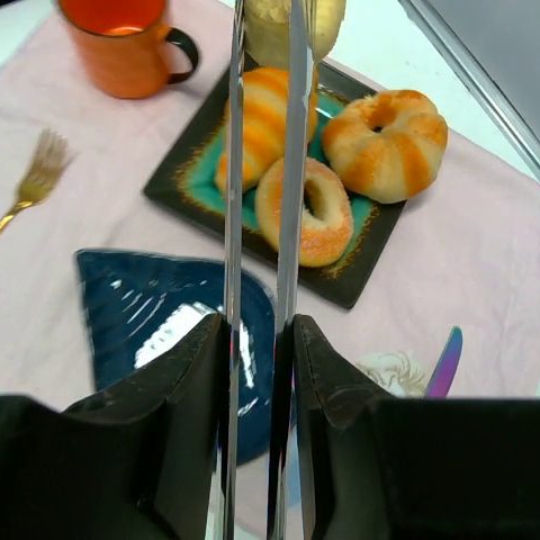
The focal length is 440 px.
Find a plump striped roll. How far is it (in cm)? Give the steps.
Location: (385, 145)
Edge pixels: (341, 179), (437, 111)
Size in the image = sqrt((437 - 341)**2 + (179 - 111)**2) = 118 px
True size ~ 10.1 cm
Depth = focal length * true size / size in the image = 440 * 10.1 / 118 = 37.7 cm
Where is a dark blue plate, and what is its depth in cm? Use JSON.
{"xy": [144, 298], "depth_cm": 35.4}
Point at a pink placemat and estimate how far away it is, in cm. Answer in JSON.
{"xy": [484, 253], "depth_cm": 42.4}
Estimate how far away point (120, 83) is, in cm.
39.2
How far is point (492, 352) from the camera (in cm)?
40.2
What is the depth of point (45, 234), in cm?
37.8
